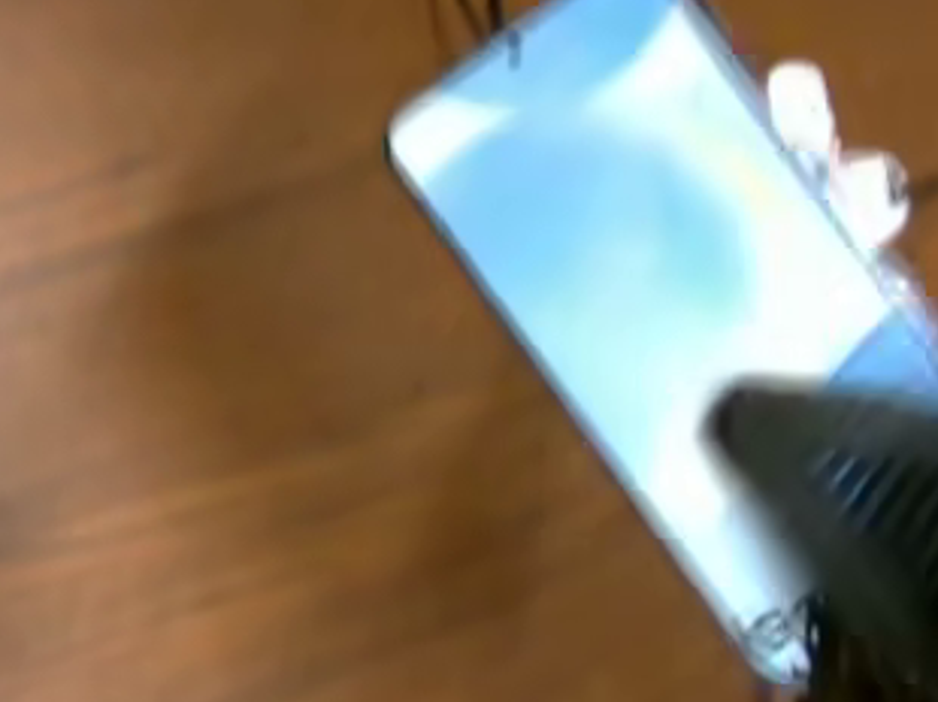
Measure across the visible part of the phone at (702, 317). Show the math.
Real size ~ 7.1 cm
Endpoints: (571, 413), (836, 221)
Size in the image = sqrt((836 - 571)**2 + (413 - 221)**2) = 327 px
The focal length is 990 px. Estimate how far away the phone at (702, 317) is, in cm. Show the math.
Depth = focal length * real size / size in the image = 990 * 7.1 / 327 = 21.5 cm
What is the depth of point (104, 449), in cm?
32.7
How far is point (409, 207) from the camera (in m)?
0.414
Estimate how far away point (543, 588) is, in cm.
42.3
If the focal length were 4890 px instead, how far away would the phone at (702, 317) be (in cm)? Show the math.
Depth = focal length * real size / size in the image = 4890 * 7.1 / 327 = 106.2 cm
